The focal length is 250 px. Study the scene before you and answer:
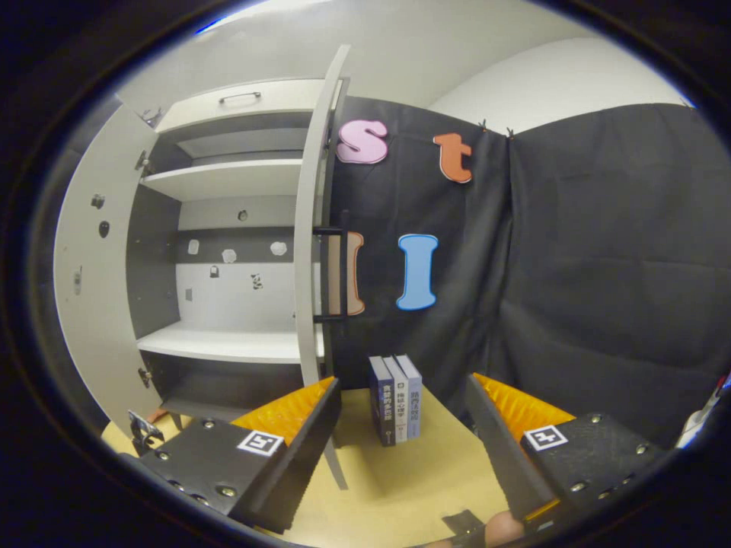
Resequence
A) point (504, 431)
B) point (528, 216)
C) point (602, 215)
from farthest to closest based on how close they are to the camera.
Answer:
1. point (528, 216)
2. point (602, 215)
3. point (504, 431)

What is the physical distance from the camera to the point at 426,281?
0.833 m

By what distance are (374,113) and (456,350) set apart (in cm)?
111.9

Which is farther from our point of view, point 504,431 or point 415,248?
point 415,248

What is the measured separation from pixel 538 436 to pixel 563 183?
0.969 meters

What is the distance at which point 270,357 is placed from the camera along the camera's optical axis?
0.472m

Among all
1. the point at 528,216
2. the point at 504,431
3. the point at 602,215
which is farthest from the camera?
the point at 528,216

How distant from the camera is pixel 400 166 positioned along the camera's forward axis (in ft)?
2.617

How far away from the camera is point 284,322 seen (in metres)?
0.684

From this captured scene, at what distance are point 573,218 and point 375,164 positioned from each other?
73.4cm

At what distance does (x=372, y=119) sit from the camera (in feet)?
2.514

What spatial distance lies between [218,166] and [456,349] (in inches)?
39.71

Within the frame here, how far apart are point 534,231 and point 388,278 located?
600 mm

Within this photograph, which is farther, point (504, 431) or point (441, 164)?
point (441, 164)

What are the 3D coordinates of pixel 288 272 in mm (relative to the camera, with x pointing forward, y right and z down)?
(681, -222, -4)

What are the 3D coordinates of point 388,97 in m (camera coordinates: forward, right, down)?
(1.856, 0.148, -2.035)

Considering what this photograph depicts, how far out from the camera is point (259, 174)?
0.454 meters

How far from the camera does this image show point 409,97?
1.820 m

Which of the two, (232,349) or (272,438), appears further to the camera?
(232,349)

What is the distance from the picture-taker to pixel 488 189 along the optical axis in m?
0.862

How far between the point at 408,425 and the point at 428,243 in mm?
659

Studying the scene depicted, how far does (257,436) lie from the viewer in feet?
0.229

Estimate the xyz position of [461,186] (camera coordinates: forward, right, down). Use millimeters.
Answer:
(849, 368, -399)
